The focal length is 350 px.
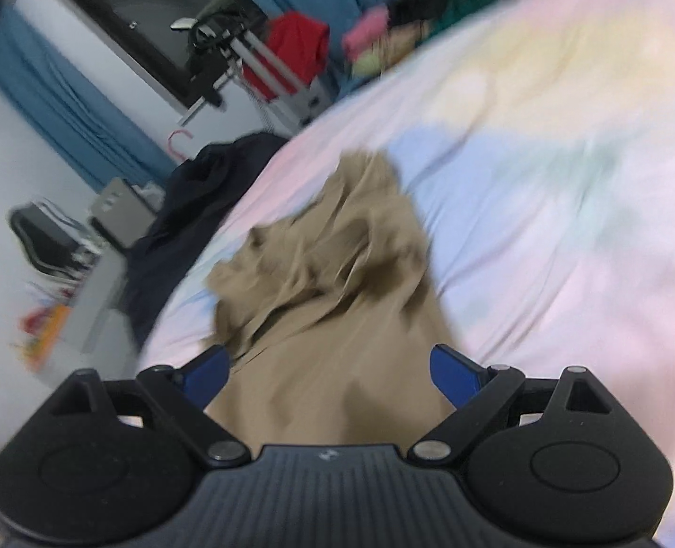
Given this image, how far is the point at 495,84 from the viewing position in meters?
0.354

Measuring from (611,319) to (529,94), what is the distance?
283 mm

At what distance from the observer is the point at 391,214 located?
315 millimetres

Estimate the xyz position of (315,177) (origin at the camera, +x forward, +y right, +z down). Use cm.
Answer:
(50.4, -3.3, -14.2)

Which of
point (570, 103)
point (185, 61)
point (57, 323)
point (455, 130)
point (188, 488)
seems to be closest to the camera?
point (188, 488)

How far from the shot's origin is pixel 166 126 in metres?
1.758

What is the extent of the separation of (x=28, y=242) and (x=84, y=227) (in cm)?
43.8

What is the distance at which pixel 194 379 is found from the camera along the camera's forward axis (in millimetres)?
94

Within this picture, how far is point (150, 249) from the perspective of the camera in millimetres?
640

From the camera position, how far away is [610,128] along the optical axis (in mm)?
220

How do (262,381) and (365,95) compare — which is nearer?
(262,381)

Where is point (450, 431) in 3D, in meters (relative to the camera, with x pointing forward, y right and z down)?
(0.063, 0.023, 0.032)

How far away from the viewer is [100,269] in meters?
1.283

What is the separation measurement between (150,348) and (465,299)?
514mm

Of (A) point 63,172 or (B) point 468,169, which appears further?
(A) point 63,172

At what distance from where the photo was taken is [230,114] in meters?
1.728

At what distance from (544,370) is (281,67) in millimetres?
1313

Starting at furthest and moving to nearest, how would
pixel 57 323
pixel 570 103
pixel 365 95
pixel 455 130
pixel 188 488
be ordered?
1. pixel 57 323
2. pixel 365 95
3. pixel 455 130
4. pixel 570 103
5. pixel 188 488

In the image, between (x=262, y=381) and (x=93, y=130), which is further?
(x=93, y=130)

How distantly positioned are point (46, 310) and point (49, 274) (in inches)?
12.36

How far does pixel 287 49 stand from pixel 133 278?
100.4 cm

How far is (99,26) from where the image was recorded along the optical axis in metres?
1.288

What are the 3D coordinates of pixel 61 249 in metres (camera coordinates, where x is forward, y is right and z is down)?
(1.480, -1.505, -0.125)
